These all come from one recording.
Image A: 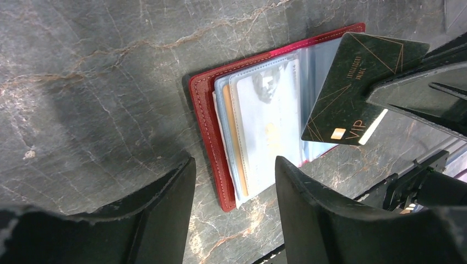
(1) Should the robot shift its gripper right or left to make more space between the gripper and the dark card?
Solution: left
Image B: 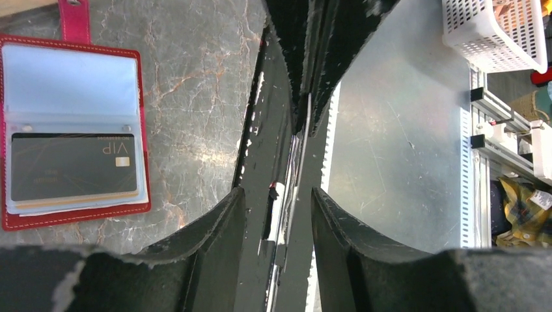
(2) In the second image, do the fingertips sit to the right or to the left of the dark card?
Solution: right
